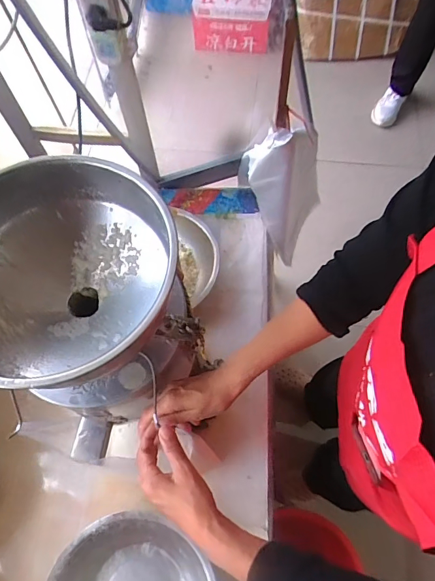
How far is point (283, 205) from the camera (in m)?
1.025
